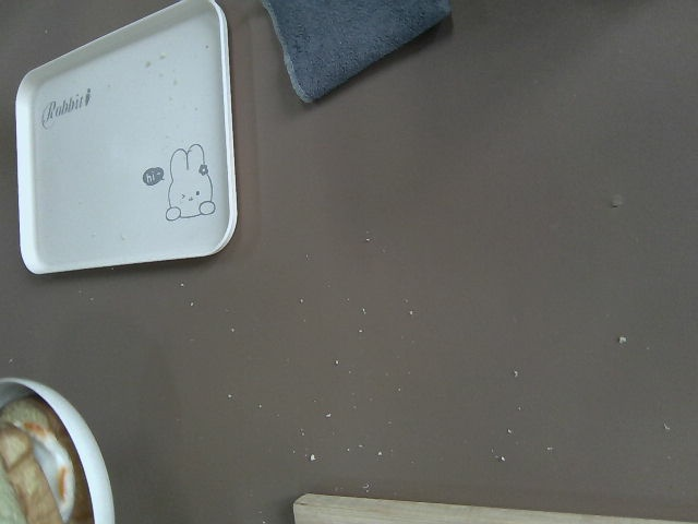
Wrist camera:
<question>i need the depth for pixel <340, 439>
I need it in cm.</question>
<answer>I'd estimate 36.8 centimeters.</answer>
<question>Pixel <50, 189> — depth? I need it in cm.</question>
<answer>That's 54.6 centimeters.</answer>
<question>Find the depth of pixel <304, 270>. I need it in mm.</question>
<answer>Pixel <304, 270> sits about 385 millimeters away.</answer>
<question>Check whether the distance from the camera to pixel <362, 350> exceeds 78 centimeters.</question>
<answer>no</answer>
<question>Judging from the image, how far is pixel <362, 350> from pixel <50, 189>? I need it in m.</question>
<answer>Around 0.408 meters, point to point.</answer>
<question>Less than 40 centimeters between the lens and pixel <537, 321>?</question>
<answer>yes</answer>
